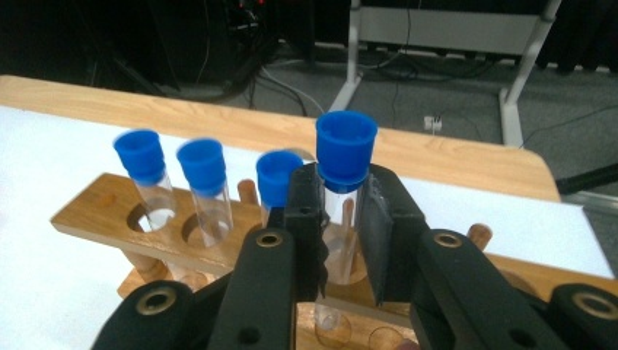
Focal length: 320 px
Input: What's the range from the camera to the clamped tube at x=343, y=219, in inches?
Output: 3.4 in.
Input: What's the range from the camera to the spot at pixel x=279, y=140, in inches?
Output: 14.1 in.
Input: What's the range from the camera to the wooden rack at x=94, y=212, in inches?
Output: 5.9 in.
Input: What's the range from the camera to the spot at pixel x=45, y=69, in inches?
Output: 47.9 in.
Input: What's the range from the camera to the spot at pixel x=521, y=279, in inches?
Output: 4.5 in.
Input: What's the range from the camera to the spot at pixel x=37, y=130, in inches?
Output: 14.2 in.
